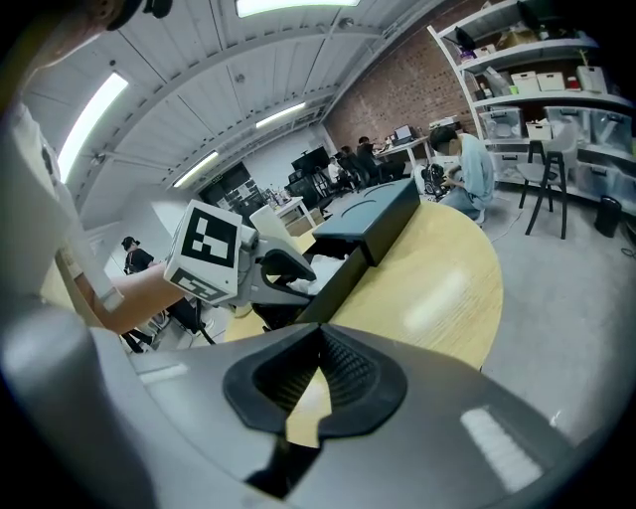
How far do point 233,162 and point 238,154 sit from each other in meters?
0.27

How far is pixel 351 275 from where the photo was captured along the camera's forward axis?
22.3cm

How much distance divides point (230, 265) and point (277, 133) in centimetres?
504.2

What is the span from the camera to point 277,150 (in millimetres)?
3899

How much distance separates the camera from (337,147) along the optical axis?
14.336ft

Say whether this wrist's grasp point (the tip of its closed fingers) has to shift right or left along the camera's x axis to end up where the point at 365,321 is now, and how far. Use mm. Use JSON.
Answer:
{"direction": "right", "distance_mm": 63}

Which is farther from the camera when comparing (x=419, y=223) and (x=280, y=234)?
(x=280, y=234)

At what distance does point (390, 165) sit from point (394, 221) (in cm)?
270.8

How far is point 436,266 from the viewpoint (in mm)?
179

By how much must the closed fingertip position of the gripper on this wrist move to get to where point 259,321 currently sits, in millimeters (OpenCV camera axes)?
(-119, 94, 174)

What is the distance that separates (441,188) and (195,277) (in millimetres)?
2260

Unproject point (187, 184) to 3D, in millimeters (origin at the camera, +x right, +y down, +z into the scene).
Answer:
(-3650, -1812, 3108)

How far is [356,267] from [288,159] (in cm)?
479.8

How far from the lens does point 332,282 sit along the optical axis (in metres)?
0.20

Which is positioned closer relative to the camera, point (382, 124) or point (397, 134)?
point (397, 134)

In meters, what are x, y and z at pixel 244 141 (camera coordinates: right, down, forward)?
(-1.968, -2.832, 3.156)

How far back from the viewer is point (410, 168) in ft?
7.75

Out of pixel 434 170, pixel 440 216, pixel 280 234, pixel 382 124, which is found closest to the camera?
pixel 440 216

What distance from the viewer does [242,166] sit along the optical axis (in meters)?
3.76

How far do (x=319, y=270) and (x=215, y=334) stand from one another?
2.27 m

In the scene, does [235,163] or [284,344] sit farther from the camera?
[235,163]

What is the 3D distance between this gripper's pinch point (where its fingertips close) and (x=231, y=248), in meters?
0.10

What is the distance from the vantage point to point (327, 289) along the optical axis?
0.20m

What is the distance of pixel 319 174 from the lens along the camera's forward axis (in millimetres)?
3991

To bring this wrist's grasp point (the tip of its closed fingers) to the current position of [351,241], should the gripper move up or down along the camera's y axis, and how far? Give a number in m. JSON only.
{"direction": "up", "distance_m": 0.069}

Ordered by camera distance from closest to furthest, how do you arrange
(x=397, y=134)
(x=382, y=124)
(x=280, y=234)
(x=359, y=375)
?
(x=359, y=375), (x=280, y=234), (x=397, y=134), (x=382, y=124)

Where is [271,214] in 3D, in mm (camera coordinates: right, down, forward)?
(-124, -92, 364)
